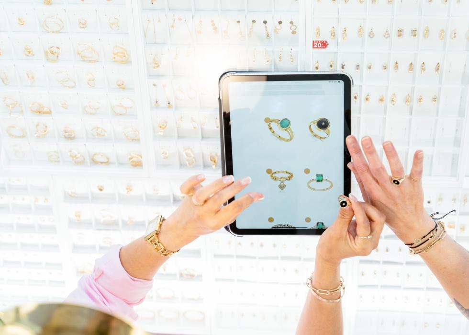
How much distance separates the camera from the tablet?
98.2 centimeters.

Say the depth of the pink sleeve.
70.2 centimeters.

how far away is the gold watch at <154, 236> from the tablet at <286, 148>
34.9 centimeters.

Ranking the point at <175, 89> and the gold watch by distance from the camera, which comes out farther?
The point at <175, 89>.

